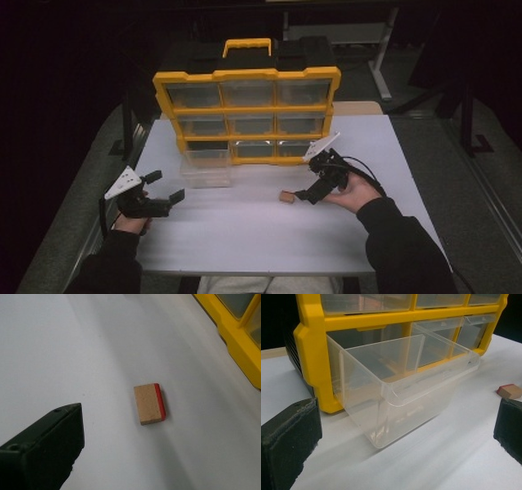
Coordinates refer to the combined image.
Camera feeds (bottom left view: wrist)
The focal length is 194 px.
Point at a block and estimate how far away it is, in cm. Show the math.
Location: (149, 404)
Endpoints: (146, 384), (154, 422)
Apparent size = √((154 − 146)² + (422 − 384)²) = 39 px
Physical size ≈ 3.7 cm
Depth = focal length × physical size / apparent size = 194 × 3.7 / 39 = 18.4 cm
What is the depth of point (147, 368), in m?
0.210
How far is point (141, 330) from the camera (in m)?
0.229
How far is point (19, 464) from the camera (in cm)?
5.4
